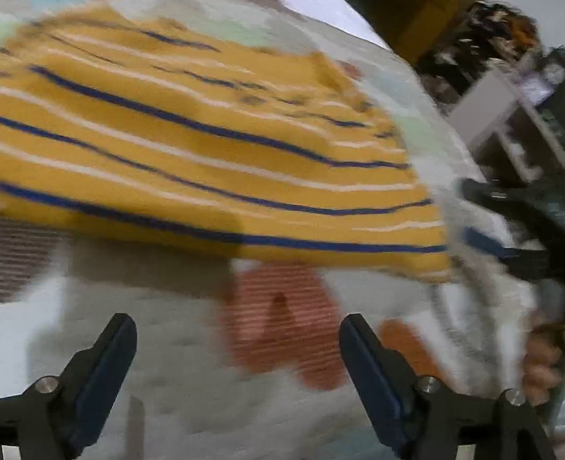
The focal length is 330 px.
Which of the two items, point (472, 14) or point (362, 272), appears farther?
point (472, 14)

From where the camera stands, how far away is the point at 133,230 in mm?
152

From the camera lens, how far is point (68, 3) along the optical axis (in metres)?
0.268

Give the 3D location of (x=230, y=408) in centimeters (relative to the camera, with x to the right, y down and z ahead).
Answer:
(-2.4, 9.0, 14.4)

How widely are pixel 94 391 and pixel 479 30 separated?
2.513 m

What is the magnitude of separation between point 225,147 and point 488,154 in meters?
1.827

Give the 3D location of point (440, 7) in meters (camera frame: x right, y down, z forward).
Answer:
(1.345, -1.750, 1.942)

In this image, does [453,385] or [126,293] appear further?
[453,385]

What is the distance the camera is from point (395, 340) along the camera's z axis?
223 mm

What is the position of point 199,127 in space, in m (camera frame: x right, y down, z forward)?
(-0.048, -0.060, 0.181)

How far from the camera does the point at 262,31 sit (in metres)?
0.401

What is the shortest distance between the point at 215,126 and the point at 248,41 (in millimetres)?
255

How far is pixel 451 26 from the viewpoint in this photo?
1891 mm

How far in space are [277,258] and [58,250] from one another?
0.421 feet

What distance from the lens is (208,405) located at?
0.140 m

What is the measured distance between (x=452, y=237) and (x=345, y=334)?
0.936ft

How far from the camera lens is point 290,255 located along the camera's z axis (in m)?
0.202

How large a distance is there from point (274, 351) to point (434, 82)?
2489mm

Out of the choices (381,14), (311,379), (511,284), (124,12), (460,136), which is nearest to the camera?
(311,379)

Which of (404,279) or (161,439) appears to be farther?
(404,279)

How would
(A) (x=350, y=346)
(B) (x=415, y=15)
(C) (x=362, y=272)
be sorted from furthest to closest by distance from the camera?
(B) (x=415, y=15) > (C) (x=362, y=272) > (A) (x=350, y=346)

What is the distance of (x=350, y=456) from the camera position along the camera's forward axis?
166 mm

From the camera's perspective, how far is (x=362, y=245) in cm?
22.8
